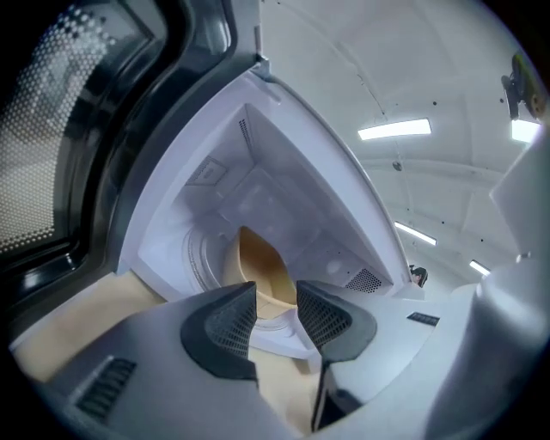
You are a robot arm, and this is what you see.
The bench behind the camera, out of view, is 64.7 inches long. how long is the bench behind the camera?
The bench is 64.7 inches long.
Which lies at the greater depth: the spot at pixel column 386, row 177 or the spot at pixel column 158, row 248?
The spot at pixel column 386, row 177.
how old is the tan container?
Can't tell its age from the photo.
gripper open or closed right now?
Partly open
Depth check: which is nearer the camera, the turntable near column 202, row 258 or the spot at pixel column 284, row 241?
The turntable near column 202, row 258.
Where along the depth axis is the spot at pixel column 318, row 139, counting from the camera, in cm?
8.3cm.
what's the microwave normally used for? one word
Heating
